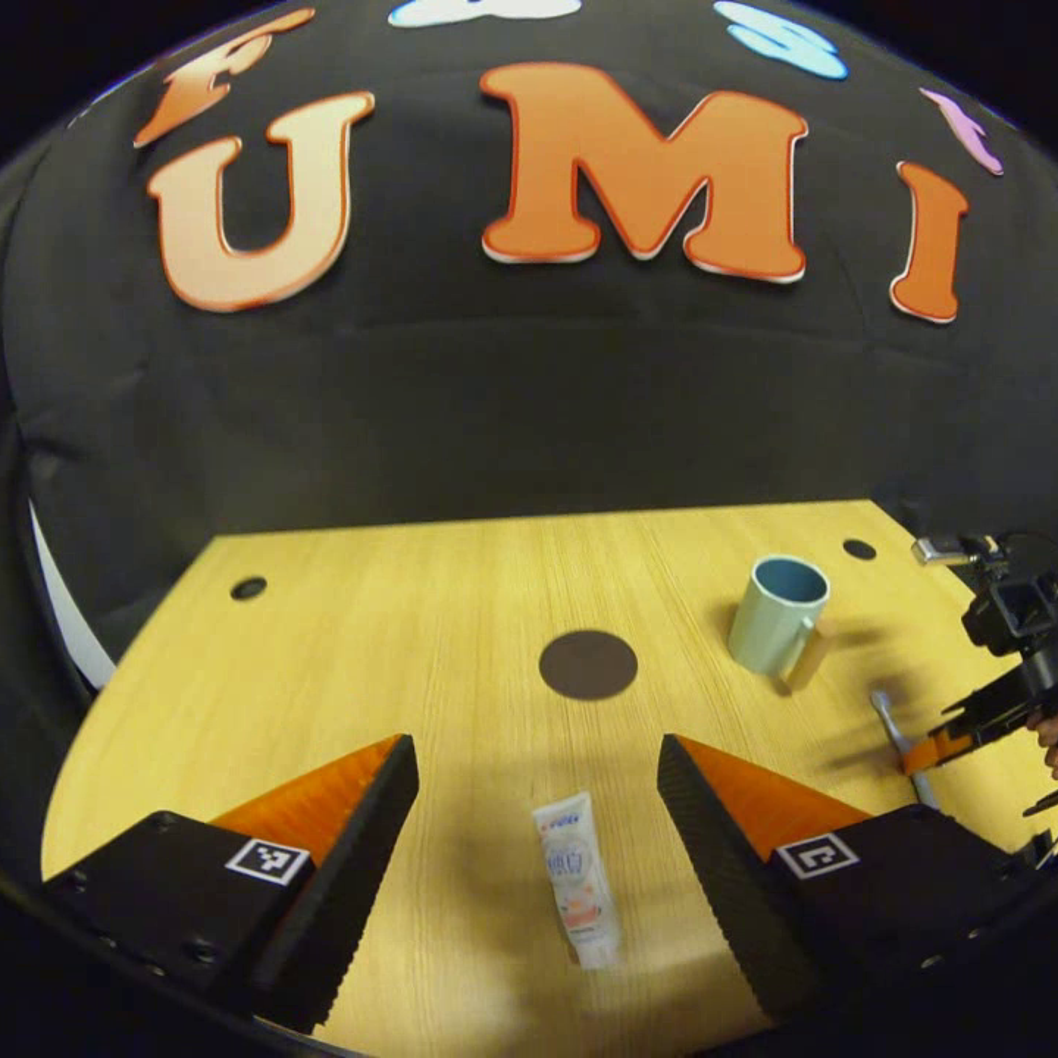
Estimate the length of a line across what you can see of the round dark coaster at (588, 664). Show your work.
Physical size ≈ 9.1 cm
Edges: (540, 664), (637, 664)
Apparent size = 637 - 540 = 97 px
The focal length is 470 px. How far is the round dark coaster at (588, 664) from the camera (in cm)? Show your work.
Distance from the camera = focal length * physical size / apparent size = 470 * 9.1 / 97 = 44.1 cm
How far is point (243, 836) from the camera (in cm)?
6.7
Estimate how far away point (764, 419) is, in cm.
53.9
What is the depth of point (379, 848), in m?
0.092
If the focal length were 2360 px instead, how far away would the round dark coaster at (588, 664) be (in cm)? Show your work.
Distance from the camera = focal length * physical size / apparent size = 2360 * 9.1 / 97 = 221.4 cm
